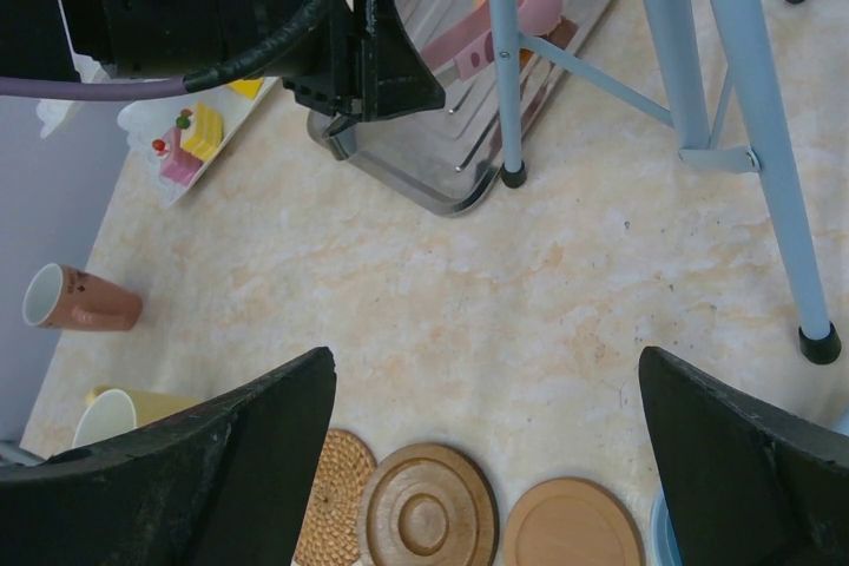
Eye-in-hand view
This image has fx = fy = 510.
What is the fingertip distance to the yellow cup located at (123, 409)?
Looks like 16 inches.
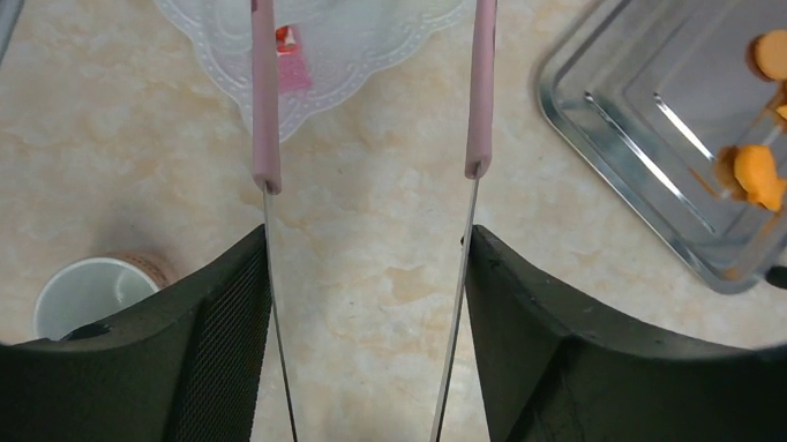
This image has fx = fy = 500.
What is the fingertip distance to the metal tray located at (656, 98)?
Looks like 14 inches.
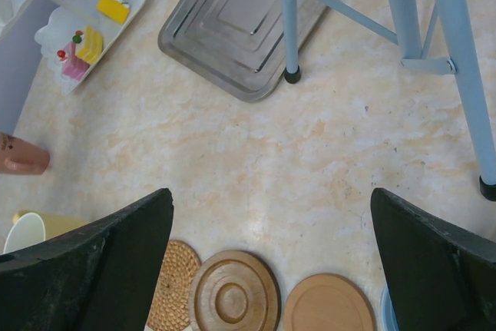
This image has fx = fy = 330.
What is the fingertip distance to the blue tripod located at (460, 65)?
Looks like 5 inches.
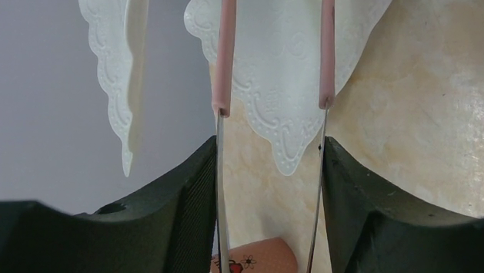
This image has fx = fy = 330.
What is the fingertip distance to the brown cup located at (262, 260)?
Looks like 9 inches.
